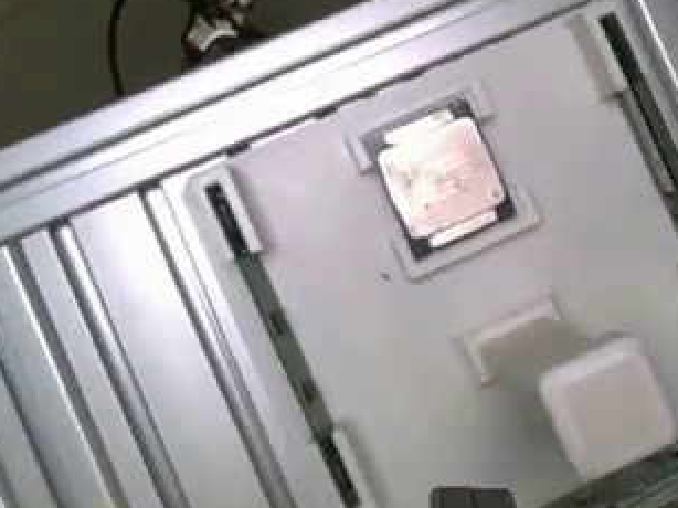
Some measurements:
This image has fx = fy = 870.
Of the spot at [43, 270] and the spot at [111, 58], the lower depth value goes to the spot at [43, 270].
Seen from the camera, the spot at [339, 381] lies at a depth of 14 inches.
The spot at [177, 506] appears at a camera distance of 14 inches.
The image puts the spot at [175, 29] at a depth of 49 inches.
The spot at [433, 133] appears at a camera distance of 13 inches.
